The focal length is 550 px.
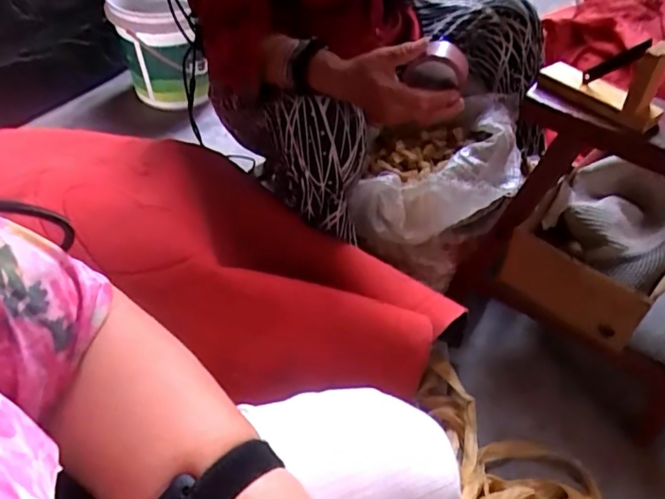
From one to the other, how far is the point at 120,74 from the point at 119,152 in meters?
0.600

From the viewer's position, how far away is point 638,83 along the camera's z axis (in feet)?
2.241

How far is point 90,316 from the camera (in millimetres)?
304

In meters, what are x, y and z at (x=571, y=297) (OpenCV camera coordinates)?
(0.347, 0.070, 0.804)

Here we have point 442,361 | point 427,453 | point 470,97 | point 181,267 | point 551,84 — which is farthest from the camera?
point 470,97

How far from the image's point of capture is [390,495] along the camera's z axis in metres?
0.319

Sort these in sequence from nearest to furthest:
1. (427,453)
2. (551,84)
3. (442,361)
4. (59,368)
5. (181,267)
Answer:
1. (59,368)
2. (427,453)
3. (181,267)
4. (551,84)
5. (442,361)

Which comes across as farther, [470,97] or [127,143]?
[470,97]

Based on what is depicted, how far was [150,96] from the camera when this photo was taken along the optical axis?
1.308 metres

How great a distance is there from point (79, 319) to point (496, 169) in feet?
2.450

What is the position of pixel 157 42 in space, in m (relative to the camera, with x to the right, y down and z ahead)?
(-0.360, -0.424, 1.136)

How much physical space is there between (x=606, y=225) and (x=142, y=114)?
105.9 centimetres

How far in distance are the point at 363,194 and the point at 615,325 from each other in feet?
1.350

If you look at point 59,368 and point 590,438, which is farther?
point 590,438

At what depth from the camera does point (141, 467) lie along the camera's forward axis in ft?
0.931

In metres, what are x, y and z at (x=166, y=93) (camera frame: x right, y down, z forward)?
(-0.380, -0.356, 1.264)

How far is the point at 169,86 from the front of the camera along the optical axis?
1240 mm

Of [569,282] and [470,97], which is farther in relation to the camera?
[470,97]

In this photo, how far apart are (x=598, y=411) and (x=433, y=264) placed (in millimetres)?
335

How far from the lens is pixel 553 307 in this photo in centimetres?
83.6

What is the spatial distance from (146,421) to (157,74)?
43.71 inches

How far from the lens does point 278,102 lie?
28.17 inches

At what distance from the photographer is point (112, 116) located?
1363 millimetres
